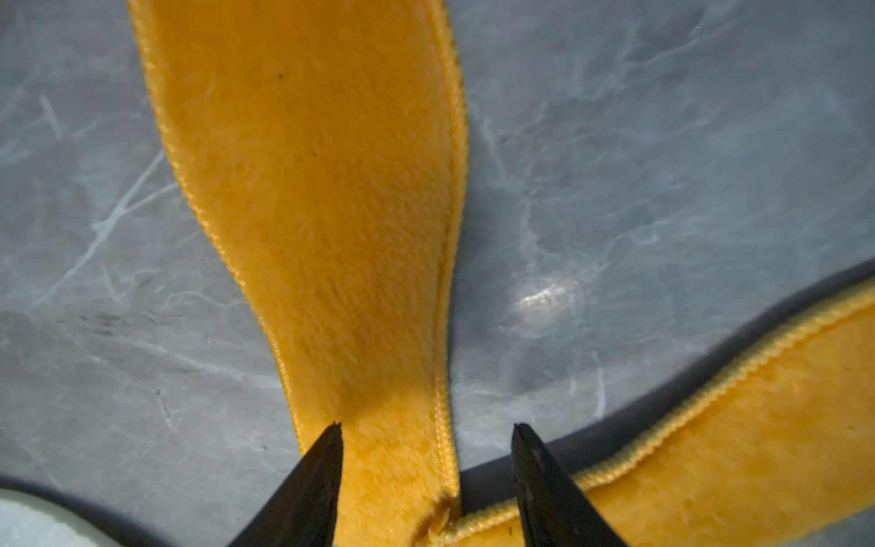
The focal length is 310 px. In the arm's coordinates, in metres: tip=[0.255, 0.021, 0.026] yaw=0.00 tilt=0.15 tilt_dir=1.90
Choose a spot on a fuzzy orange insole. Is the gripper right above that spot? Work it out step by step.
Fuzzy orange insole: at (322, 198)
Spot straight below the gripper: (432, 405)
Offset right in the image ~ -0.033 m
Offset up in the image ~ 0.068 m
Image right, in the arm's axes = (cos(yaw), sin(yaw)) = (cos(0.00), sin(0.00)) = (1.000, 0.000)
Image up, in the arm's axes = (-sin(yaw), cos(yaw)) = (0.000, 1.000)
Move = offset right * image right + offset up * image up = -0.033 * (1.000, 0.000) + 0.068 * (0.000, 1.000) = (-0.033, 0.068) m
Goal = tip + move = (0.255, 0.021) + (-0.033, 0.068) = (0.222, 0.089) m
Length of the move = sqrt((-0.033)**2 + 0.068**2) = 0.076 m
Lined up (within 0.02 m)? 0.076 >= 0.02, so no
